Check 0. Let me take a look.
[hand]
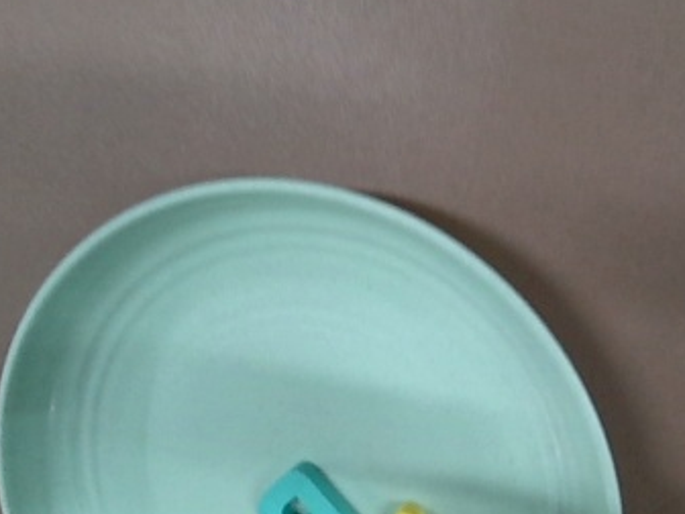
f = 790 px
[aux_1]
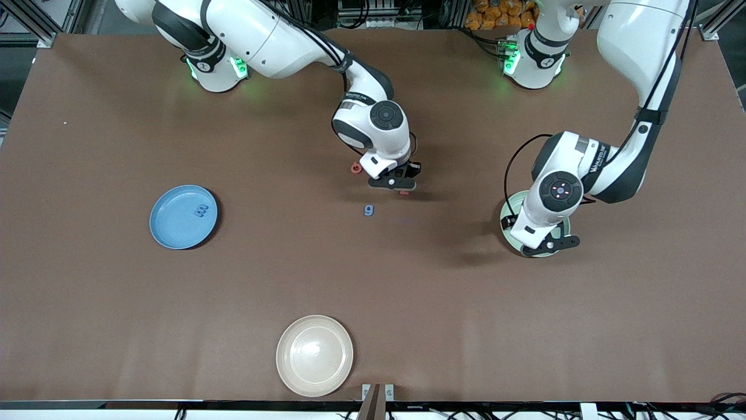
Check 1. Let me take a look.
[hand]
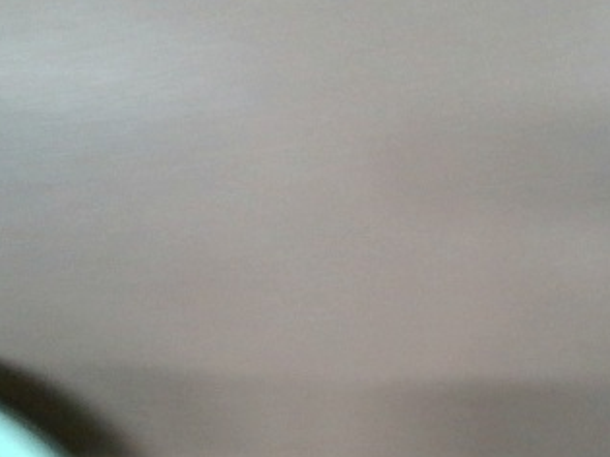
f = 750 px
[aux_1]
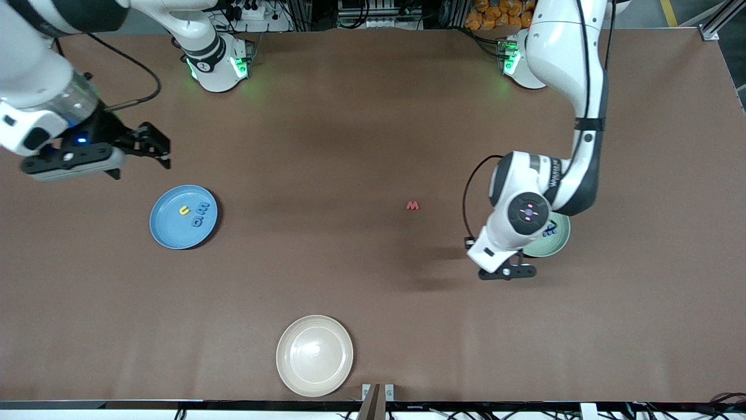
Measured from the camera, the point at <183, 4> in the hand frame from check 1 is 9.4 in away.
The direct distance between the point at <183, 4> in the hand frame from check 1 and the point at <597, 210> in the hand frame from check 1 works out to 5.6 in.
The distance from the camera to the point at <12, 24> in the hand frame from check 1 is 9.7 in.
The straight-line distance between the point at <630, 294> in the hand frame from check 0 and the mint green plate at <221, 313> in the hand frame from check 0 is 4.9 in.
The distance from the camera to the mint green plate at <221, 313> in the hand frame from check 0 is 10.0 in.
